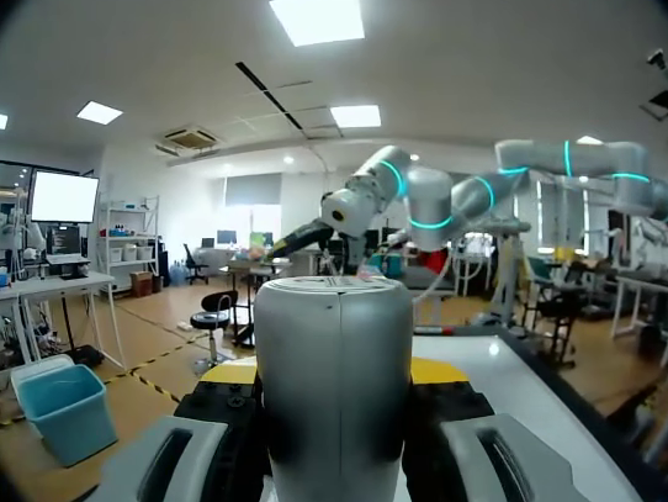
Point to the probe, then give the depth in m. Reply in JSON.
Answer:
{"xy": [333, 400], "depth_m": 0.069}

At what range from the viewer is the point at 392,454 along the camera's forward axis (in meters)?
0.073

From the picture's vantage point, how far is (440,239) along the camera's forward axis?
0.549m

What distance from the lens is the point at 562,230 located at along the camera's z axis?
313.0cm

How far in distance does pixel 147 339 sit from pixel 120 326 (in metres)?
0.564

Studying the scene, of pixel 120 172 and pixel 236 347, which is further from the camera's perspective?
pixel 120 172

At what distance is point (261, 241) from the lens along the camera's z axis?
2430 millimetres

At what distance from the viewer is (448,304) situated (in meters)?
3.575

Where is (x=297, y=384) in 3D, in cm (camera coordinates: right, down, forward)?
(-1.1, 4.0, 7.0)

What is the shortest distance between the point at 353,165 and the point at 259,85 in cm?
294.2

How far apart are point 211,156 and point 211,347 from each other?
3.728 m

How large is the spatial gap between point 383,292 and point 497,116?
3608 mm

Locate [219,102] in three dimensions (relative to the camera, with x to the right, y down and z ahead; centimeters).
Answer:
(-136.2, -174.7, 252.5)

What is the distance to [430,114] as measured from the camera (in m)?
2.830

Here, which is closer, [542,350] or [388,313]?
[388,313]

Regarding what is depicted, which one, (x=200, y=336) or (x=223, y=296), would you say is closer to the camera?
(x=223, y=296)

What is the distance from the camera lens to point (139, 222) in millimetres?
3819

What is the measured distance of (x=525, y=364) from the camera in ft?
1.461
